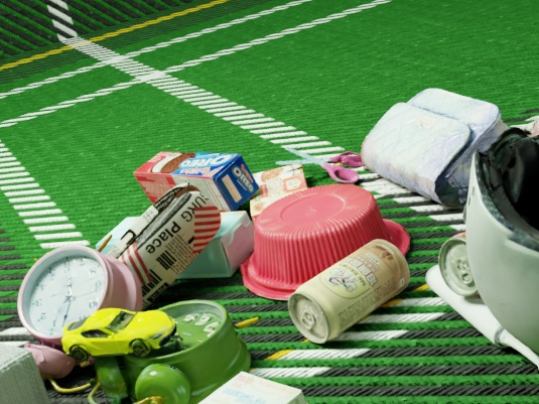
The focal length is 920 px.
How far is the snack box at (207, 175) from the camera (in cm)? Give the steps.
Endpoints: (136, 179), (256, 182)
True size: about 15.9 cm
Size in the image = sqrt((256 - 136)^2 + (182 - 179)^2) = 120 px
Depth = focal length * true size / size in the image = 920 * 15.9 / 120 = 121.9 cm
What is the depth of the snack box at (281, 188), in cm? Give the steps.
Endpoints: (249, 203), (303, 172)
True size: about 8.1 cm
Size in the image = sqrt((303 - 249)^2 + (203 - 172)^2) = 62 px
Depth = focal length * true size / size in the image = 920 * 8.1 / 62 = 120.2 cm
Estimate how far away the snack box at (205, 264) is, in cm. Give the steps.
Endpoints: (99, 243), (253, 234)
True size: about 18.1 cm
Size in the image = sqrt((253 - 99)^2 + (243 - 234)^2) = 154 px
Depth = focal length * true size / size in the image = 920 * 18.1 / 154 = 108.1 cm
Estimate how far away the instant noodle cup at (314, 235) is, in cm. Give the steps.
Endpoints: (245, 286), (400, 225)
True size: about 18.3 cm
Size in the image = sqrt((400 - 245)^2 + (286 - 225)^2) = 167 px
Depth = focal length * true size / size in the image = 920 * 18.3 / 167 = 100.8 cm
